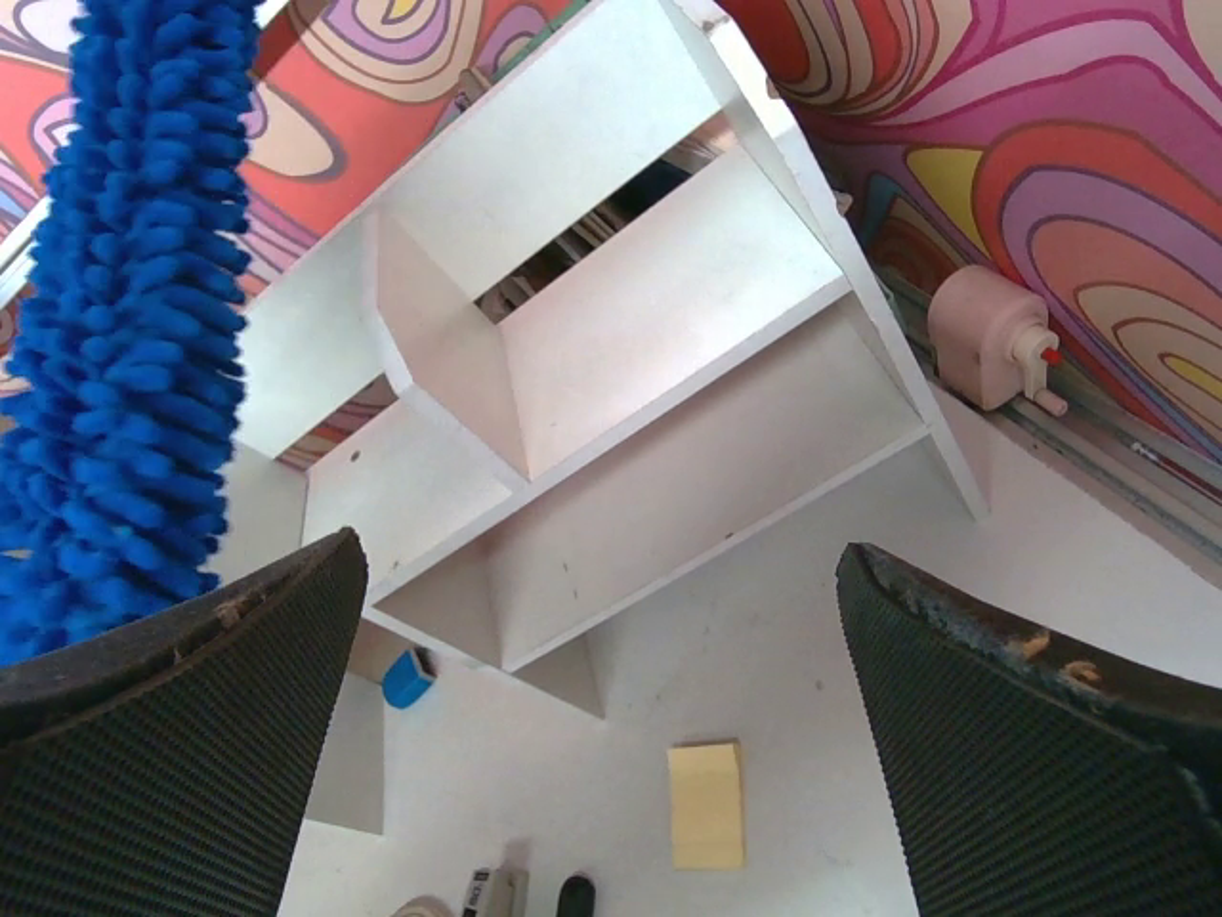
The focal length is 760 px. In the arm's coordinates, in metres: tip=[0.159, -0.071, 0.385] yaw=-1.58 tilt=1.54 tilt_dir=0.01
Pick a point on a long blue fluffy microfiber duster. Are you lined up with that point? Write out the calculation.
Long blue fluffy microfiber duster: pixel (117, 449)
Where the gripper would land, going straight down: (1013, 864)
Gap right in the picture ≈ -0.137 m
Gap up in the picture ≈ 0.057 m
Picture right, in the arm's axes = (cos(yaw), sin(yaw)) = (cos(-1.58), sin(-1.58)) = (-0.009, -1.000)
Picture up, in the arm's axes = (-sin(yaw), cos(yaw)) = (1.000, -0.009)
Move = gap right × picture right + gap up × picture up = -0.137 × (-0.009, -1.000) + 0.057 × (1.000, -0.009) = (0.058, 0.136) m
Goal = tip + move = (0.159, -0.071) + (0.058, 0.136) = (0.217, 0.065) m
Distance to move = √(0.058² + 0.136²) = 0.148 m
Lined up (within 0.02 m)? 0.148 ≥ 0.02, so no
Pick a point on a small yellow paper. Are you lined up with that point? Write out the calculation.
Small yellow paper: pixel (707, 772)
Where the gripper would land, going straight down: (1013, 864)
Gap right in the picture ≈ -0.173 m
Gap up in the picture ≈ 0.072 m
Picture right, in the arm's axes = (cos(yaw), sin(yaw)) = (cos(-1.58), sin(-1.58)) = (-0.009, -1.000)
Picture up, in the arm's axes = (-sin(yaw), cos(yaw)) = (1.000, -0.009)
Move = gap right × picture right + gap up × picture up = -0.173 × (-0.009, -1.000) + 0.072 × (1.000, -0.009) = (0.074, 0.172) m
Goal = tip + move = (0.159, -0.071) + (0.074, 0.172) = (0.233, 0.101) m
Distance to move = √(0.074² + 0.172²) = 0.187 m
Lined up (within 0.02 m)? 0.187 ≥ 0.02, so no
